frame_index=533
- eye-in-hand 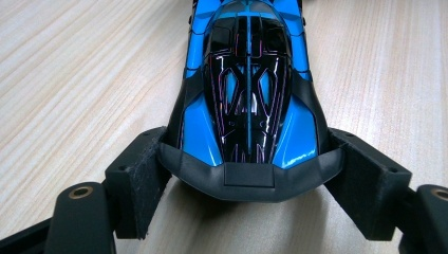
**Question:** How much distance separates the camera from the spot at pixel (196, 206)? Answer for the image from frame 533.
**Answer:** Estimated at 10.6 cm.

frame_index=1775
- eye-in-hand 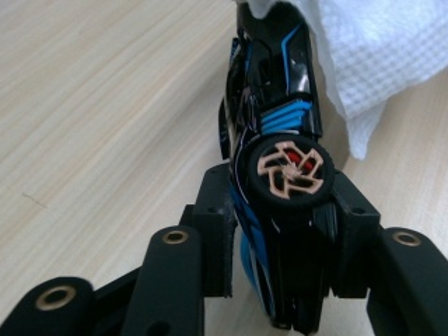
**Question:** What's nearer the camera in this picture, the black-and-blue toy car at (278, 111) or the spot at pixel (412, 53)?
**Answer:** The black-and-blue toy car at (278, 111).

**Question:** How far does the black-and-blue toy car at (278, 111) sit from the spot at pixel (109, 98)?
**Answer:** Looks like 14.4 cm.

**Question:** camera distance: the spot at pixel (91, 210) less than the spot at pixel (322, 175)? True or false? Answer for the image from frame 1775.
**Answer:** False

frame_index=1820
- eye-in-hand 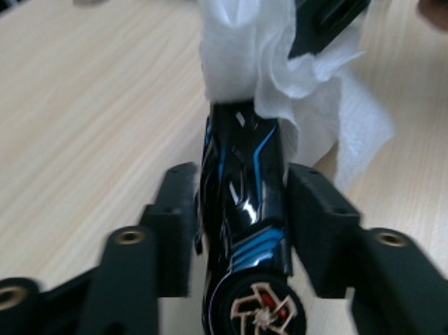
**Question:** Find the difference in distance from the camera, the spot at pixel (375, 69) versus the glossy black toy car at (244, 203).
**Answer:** by 14.3 cm

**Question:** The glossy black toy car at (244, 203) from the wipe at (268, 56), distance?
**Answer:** It's about 4.9 cm.

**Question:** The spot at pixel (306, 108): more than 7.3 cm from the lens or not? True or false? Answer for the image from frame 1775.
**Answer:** True

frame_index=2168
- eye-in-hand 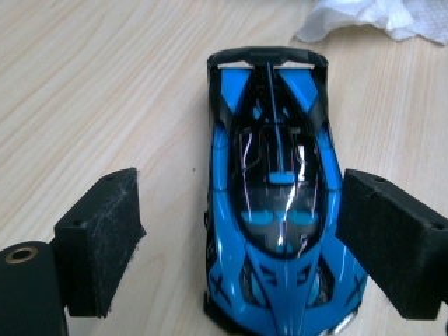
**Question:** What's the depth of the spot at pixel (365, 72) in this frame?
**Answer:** Maybe 21.8 cm.

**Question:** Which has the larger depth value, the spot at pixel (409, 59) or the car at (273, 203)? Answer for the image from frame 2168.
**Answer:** The spot at pixel (409, 59) is further away.

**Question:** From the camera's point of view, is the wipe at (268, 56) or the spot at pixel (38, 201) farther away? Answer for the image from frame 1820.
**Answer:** The spot at pixel (38, 201), I'd say.

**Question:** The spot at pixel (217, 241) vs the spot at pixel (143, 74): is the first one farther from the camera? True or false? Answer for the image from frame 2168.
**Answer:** False

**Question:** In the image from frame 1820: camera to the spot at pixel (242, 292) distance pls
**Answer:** Estimated at 7.6 cm.

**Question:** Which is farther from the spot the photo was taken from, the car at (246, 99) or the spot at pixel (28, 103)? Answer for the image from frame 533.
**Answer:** The spot at pixel (28, 103) is farther.

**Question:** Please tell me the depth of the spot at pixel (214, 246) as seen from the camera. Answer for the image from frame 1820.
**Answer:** Looks like 8.6 cm.

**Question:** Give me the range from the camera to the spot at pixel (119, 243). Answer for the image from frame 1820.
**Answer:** It's roughly 6.7 cm from the lens.

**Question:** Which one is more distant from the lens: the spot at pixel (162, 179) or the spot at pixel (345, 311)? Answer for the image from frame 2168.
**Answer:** That would be the spot at pixel (162, 179).

